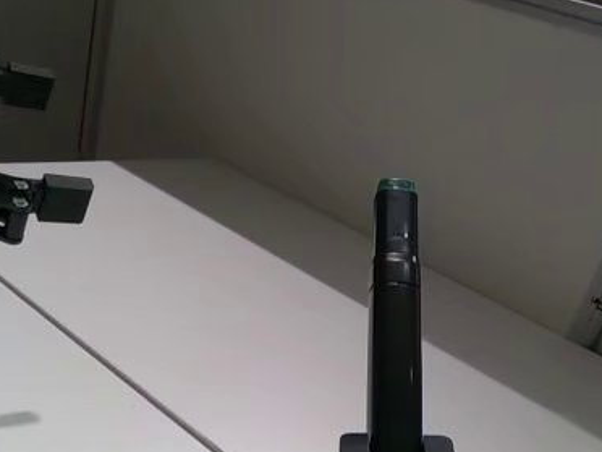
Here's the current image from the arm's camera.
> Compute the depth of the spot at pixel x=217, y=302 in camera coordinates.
approximately 63.2 cm
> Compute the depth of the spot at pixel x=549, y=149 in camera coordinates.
approximately 76.4 cm
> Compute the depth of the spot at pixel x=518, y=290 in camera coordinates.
approximately 81.4 cm
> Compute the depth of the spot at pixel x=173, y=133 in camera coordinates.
approximately 115.5 cm
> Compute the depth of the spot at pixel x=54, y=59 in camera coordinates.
approximately 159.8 cm
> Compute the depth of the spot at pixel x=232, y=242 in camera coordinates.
approximately 78.2 cm
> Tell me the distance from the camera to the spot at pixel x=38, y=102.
approximately 34.2 cm
